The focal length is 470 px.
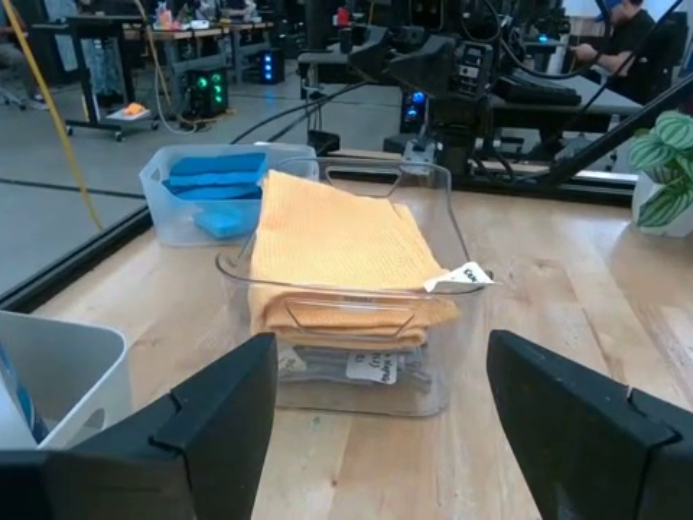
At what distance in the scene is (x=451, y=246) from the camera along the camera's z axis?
551mm

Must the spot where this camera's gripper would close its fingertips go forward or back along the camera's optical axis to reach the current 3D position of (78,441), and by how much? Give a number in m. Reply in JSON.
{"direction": "forward", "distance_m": 0.106}

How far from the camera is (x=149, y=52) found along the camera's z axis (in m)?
4.39

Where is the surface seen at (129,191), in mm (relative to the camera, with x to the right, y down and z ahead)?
(-1421, -447, 3018)

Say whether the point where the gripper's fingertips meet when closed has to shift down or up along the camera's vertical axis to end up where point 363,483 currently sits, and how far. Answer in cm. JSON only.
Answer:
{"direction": "down", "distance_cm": 11.0}

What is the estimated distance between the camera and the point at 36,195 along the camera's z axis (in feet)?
9.56

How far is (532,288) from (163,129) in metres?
4.60

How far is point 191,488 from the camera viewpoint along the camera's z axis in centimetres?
5.9

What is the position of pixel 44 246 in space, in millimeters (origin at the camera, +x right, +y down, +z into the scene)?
(-1533, -69, 2319)

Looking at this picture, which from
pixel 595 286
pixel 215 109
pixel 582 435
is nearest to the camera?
pixel 582 435

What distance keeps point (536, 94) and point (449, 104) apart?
0.48 meters

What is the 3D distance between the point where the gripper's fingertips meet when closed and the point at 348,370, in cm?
18.0

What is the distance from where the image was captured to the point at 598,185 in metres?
0.72

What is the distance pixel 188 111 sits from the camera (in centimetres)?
474.9

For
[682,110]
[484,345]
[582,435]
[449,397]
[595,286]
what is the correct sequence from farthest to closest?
[682,110], [595,286], [484,345], [449,397], [582,435]

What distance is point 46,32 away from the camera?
13.314 ft

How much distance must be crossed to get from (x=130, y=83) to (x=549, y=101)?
14.690 ft

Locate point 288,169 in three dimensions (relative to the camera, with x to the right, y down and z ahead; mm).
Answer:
(-71, -109, 566)

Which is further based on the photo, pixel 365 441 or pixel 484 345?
pixel 484 345

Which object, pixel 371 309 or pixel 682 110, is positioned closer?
pixel 371 309

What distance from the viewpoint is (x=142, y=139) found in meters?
4.10

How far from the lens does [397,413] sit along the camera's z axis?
321mm

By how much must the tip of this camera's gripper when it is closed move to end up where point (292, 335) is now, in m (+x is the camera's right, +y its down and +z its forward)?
(-0.039, 0.024, 0.161)

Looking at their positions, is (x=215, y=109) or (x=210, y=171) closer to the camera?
(x=210, y=171)

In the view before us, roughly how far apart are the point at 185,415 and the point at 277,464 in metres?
0.24

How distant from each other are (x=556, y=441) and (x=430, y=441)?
0.782 ft

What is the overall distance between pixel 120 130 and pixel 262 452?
4759 millimetres
